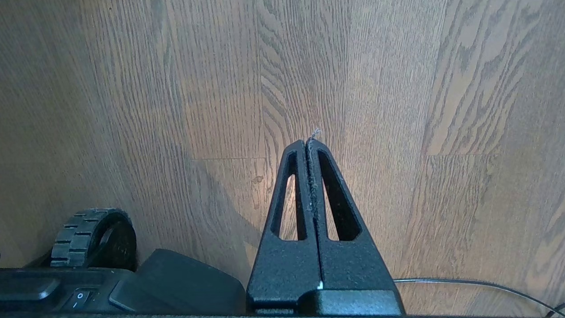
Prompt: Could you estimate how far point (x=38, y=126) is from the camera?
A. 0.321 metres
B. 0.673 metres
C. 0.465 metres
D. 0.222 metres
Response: C

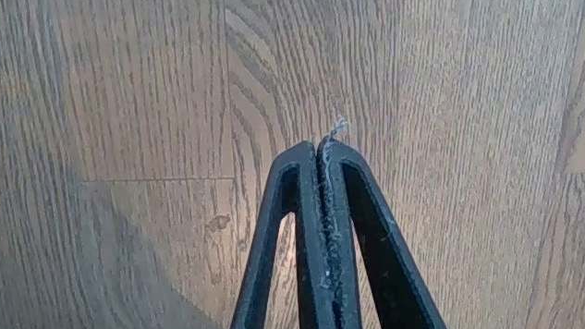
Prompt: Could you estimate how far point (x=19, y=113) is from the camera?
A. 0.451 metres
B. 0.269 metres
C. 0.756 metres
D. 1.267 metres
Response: A

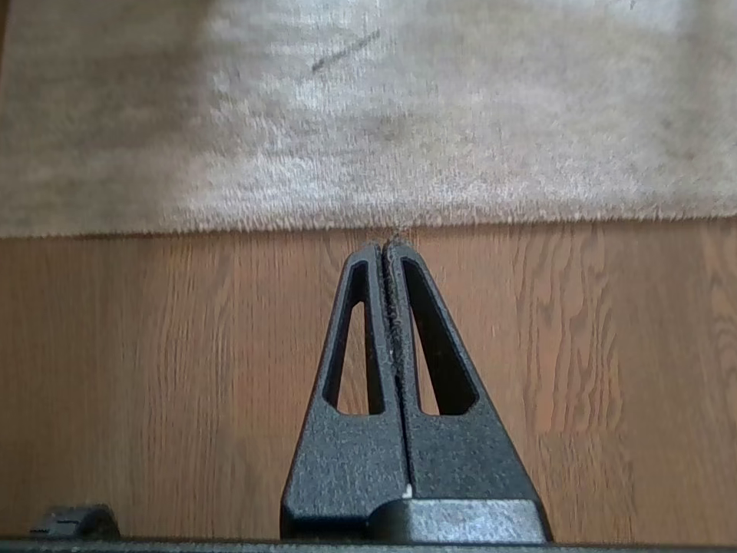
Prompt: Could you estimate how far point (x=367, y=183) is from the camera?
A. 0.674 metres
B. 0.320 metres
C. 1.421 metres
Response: A

